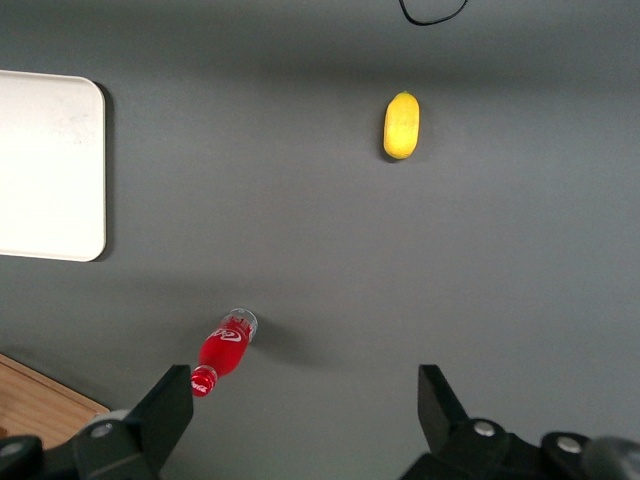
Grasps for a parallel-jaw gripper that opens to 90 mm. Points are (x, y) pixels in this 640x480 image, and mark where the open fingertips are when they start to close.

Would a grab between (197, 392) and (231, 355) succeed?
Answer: Yes

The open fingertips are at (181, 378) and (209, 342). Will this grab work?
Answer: No

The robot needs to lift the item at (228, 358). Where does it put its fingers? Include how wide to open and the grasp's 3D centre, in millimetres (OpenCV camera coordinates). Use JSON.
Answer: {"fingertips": [[187, 352], [234, 388]], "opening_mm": 70, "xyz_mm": [-133, 152, 450]}

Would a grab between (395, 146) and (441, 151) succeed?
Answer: No

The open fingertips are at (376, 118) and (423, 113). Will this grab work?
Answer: Yes

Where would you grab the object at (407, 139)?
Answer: [[376, 126], [421, 127]]

